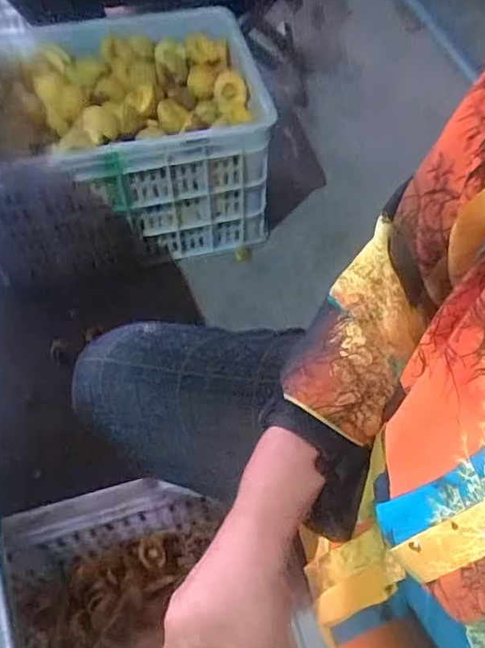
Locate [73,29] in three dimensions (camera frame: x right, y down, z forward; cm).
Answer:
(-26.9, -47.1, 95.7)

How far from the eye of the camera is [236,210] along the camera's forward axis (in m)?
1.019

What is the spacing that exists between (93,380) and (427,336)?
27.2 cm

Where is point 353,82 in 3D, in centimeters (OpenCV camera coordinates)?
(24.6, -52.8, 126.3)

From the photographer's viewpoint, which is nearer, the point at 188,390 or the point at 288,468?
the point at 288,468

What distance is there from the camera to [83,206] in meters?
0.922

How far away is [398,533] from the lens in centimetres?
28.1

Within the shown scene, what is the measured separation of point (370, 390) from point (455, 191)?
0.416 ft

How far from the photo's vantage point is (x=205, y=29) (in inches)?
42.01

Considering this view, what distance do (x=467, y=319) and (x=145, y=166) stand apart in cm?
70.3

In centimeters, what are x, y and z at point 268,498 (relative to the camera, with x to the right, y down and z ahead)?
(1.6, 10.3, 32.5)

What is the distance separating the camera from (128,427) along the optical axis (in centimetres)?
46.0

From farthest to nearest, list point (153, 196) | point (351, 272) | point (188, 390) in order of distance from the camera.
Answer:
point (153, 196), point (188, 390), point (351, 272)

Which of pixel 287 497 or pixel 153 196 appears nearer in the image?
pixel 287 497

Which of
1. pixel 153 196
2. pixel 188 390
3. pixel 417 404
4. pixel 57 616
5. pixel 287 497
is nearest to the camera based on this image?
pixel 417 404

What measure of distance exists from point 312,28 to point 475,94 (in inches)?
46.52

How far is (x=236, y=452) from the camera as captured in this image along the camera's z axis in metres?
0.461

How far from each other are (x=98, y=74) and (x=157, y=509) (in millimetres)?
742

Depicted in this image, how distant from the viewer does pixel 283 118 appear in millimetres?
1227

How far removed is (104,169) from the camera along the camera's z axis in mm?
861

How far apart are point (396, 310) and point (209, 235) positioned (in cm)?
73.6

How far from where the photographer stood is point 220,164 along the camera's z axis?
0.914 meters

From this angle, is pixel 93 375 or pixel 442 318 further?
pixel 93 375
